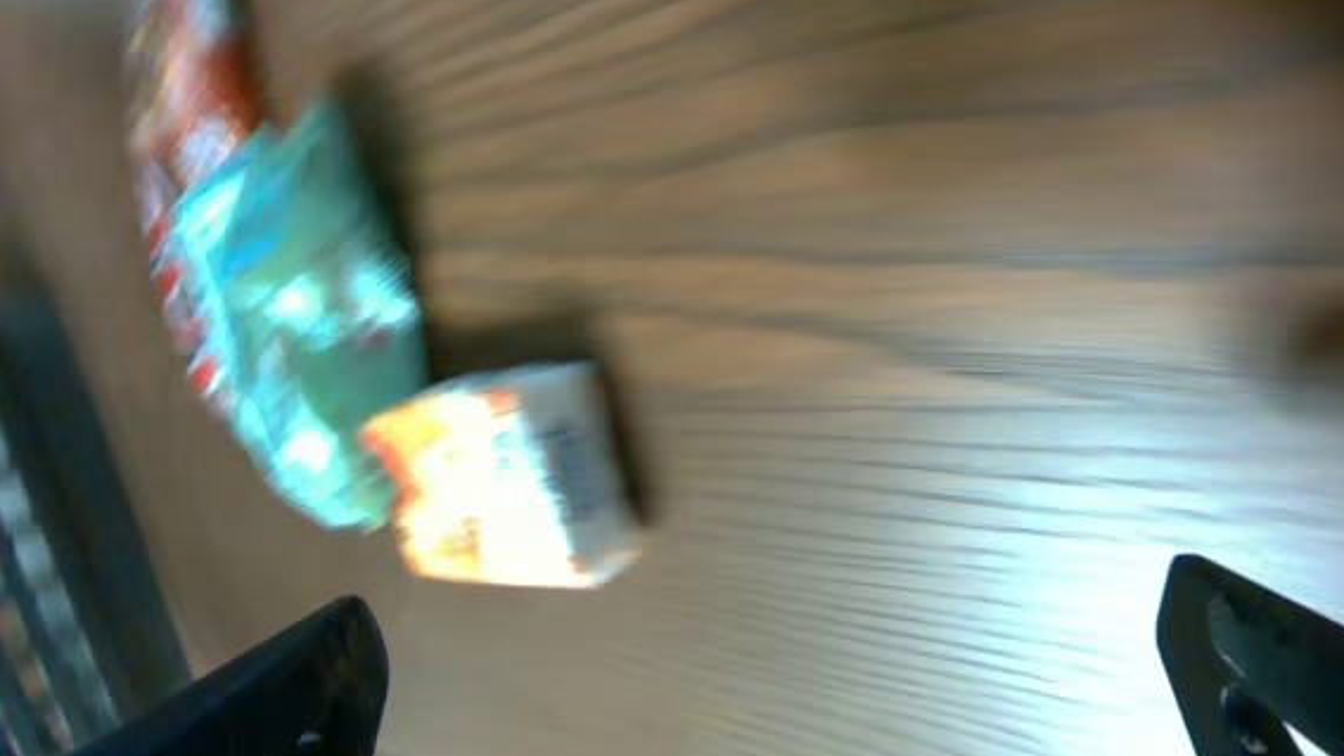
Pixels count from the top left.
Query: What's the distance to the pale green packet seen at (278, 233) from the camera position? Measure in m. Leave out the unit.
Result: 0.188
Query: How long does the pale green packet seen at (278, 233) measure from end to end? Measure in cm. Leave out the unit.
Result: 10.7
